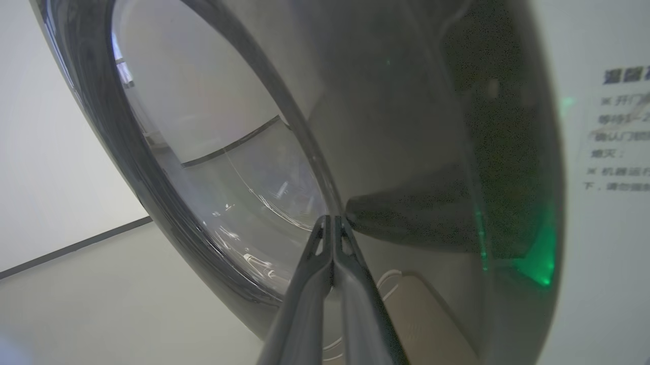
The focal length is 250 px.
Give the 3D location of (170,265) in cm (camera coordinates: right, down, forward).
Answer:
(-63.4, 34.9, 100.9)

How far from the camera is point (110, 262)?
3.739 feet

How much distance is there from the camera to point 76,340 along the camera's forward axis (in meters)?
0.733

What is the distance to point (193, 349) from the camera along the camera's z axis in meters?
0.631

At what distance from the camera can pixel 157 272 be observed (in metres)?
0.998

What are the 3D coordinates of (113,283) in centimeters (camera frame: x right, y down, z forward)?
(-87.7, 42.5, 100.0)

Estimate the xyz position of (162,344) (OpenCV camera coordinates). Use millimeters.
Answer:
(-449, 455, 669)

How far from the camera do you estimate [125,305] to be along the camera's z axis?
86.6 centimetres

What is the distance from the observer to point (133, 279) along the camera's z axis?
100.3 cm

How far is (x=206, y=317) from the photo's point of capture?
2.363 feet

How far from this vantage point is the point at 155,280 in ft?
3.144

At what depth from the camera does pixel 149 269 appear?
1.030 m
